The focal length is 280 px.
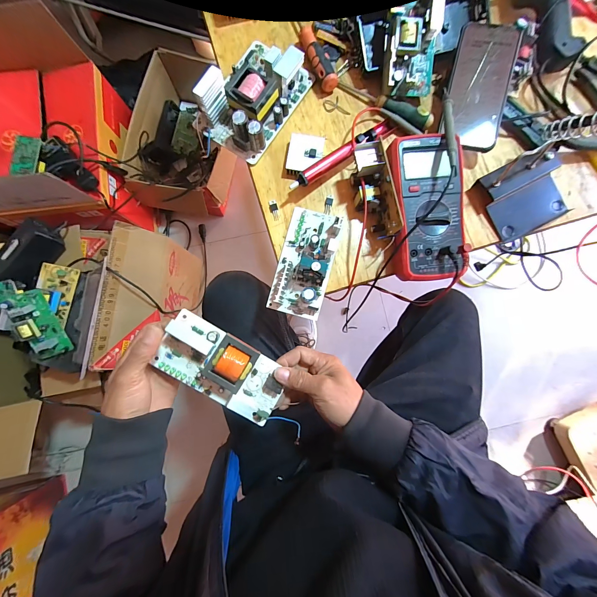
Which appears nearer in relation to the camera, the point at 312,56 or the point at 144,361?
the point at 144,361

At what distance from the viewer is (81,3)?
2.710ft

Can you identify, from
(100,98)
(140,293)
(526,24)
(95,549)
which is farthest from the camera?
(100,98)

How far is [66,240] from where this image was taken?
0.641 m

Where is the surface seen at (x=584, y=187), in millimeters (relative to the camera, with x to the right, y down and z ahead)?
(411, -159, 402)

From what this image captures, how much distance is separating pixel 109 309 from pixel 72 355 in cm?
10.6

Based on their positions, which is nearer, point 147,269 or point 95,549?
point 95,549

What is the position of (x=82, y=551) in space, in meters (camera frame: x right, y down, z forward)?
(-0.193, 0.226, 0.251)

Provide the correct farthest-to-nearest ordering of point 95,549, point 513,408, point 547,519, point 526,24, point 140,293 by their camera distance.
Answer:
point 513,408
point 140,293
point 526,24
point 547,519
point 95,549

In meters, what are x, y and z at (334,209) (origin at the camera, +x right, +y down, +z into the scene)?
(0.051, -0.127, 0.399)

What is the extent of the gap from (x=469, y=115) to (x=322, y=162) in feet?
0.690

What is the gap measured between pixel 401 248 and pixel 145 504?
16.02 inches

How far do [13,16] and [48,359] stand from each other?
2.425ft

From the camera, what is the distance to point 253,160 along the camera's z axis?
0.402 metres

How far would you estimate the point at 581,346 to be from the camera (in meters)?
0.937

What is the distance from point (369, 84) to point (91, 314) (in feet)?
2.004

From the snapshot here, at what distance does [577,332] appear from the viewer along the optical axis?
3.109 ft

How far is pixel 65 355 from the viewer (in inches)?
21.56

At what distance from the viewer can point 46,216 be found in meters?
0.704

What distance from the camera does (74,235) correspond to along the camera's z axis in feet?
2.122

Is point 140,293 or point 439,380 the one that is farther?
point 140,293

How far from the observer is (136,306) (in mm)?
615

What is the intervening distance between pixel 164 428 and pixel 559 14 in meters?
0.755
